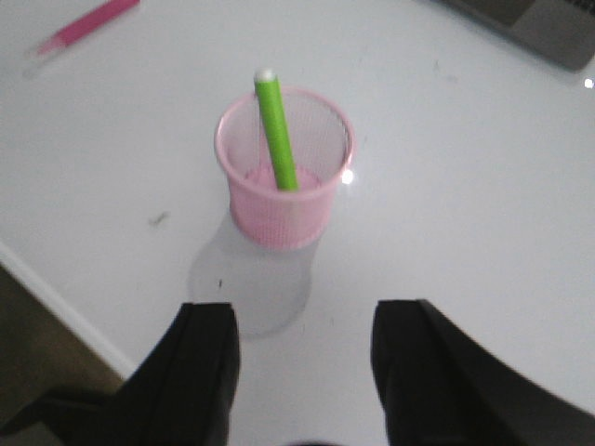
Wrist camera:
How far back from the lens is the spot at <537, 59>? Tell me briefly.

Looks like 18.5 inches.

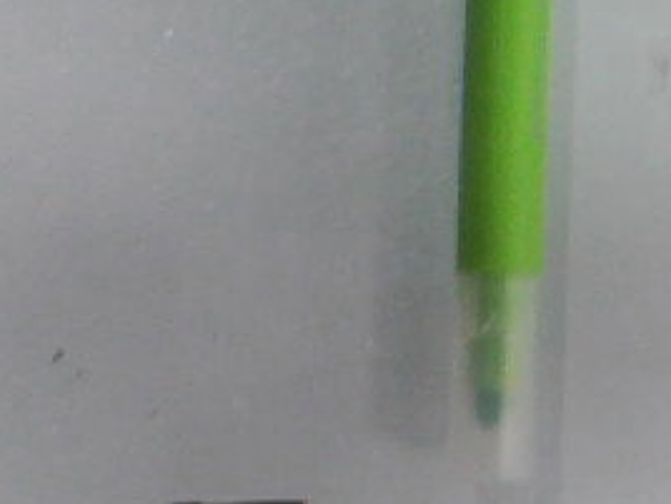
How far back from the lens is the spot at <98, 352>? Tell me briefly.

Looks like 9.5 inches.

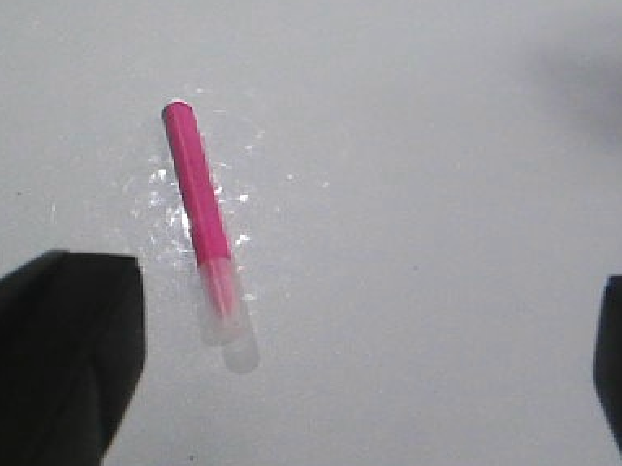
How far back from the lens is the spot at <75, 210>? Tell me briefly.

Looks like 15.8 inches.

